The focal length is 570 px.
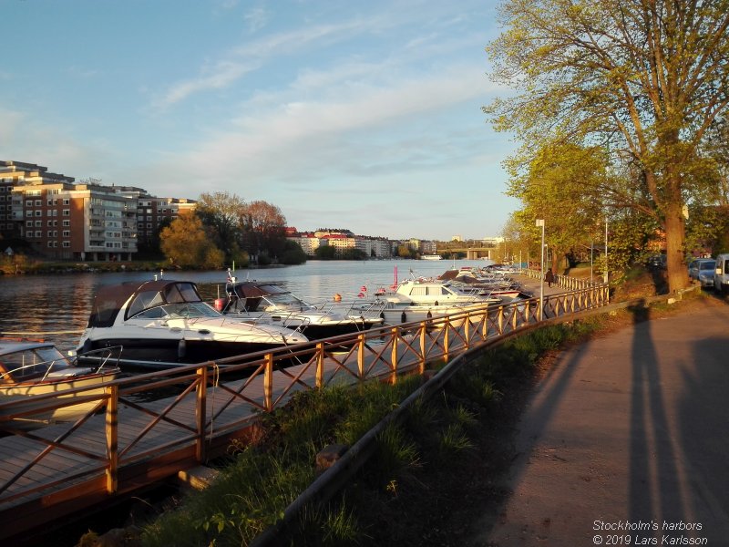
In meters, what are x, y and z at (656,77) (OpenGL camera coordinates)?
(10.50, 7.03, -20.52)

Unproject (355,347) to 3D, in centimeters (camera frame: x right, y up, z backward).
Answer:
(-15, -129, -995)

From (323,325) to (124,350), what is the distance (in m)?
6.99

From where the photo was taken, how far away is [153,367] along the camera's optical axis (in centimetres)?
1622

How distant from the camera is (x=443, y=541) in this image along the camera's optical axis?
433 centimetres

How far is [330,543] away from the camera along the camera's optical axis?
3.75 m

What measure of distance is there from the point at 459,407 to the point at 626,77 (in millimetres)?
16349

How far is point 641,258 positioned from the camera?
23203mm

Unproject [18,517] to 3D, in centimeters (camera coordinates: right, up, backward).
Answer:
(-314, -221, -518)

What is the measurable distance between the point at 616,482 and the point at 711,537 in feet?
4.03

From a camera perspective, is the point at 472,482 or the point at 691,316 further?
the point at 691,316

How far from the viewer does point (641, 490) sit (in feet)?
17.4

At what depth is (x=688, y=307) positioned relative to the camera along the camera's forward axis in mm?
20812

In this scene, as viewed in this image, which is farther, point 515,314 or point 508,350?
point 515,314

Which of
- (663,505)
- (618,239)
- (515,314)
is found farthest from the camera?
(618,239)

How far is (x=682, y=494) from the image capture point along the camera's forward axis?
5160 millimetres

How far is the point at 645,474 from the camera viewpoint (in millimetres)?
5723

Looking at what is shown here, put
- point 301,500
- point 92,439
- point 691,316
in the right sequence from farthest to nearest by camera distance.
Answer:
point 691,316
point 92,439
point 301,500

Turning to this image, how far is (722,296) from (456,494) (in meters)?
25.9

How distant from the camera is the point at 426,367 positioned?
1173 cm

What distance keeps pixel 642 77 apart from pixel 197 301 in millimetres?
16575

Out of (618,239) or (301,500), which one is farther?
(618,239)

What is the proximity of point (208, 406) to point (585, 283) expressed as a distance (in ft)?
104
